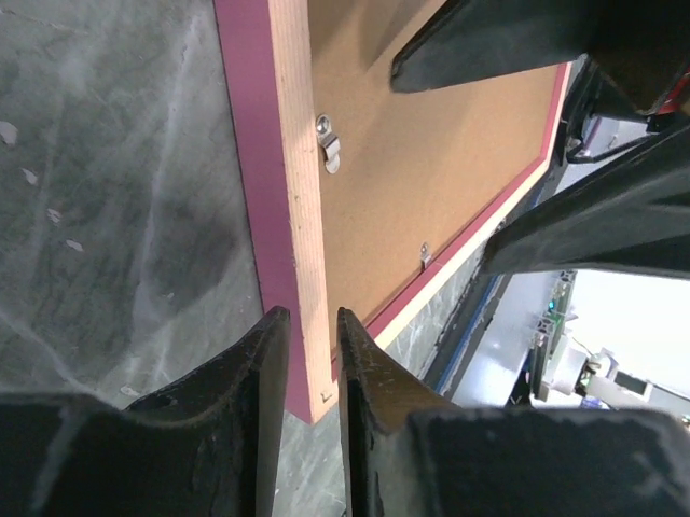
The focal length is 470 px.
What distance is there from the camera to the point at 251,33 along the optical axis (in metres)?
0.119

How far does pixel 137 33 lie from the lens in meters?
0.109

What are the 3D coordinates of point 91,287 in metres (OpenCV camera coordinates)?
(-0.066, 0.007, 0.119)

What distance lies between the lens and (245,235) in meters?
0.160

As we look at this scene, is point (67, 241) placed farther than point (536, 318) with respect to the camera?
No

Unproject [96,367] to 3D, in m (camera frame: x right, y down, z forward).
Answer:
(-0.070, 0.031, 0.127)

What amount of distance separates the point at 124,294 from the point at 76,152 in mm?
41

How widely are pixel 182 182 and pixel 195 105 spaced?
0.022m

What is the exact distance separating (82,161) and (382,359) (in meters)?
0.083

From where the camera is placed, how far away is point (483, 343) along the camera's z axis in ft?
1.683

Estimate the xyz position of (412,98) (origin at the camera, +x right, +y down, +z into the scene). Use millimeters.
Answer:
(29, -70, 205)

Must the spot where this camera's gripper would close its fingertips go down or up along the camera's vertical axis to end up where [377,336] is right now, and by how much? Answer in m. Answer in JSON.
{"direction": "down", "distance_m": 0.021}

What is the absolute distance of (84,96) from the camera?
4.05 inches

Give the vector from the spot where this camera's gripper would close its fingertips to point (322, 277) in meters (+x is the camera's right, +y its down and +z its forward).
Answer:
(0.002, -0.011, 0.023)

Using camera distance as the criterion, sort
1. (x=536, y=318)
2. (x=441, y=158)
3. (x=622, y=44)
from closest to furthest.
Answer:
1. (x=622, y=44)
2. (x=441, y=158)
3. (x=536, y=318)

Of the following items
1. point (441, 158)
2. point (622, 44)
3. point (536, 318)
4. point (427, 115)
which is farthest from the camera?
point (536, 318)

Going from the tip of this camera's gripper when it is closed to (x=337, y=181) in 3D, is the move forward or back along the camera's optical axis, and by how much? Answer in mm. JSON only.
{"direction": "forward", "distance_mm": 30}

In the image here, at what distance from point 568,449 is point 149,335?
131mm

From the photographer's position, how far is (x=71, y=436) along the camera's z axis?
0.107ft

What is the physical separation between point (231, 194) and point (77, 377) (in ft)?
0.226

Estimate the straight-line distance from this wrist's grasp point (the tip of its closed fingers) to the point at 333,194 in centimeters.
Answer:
5.3

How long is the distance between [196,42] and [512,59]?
11.0 centimetres

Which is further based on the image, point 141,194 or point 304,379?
point 304,379

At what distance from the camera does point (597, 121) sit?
61.9 cm

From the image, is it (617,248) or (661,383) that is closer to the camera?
(617,248)

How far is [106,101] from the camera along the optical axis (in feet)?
0.352

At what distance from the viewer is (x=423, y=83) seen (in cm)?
16.4
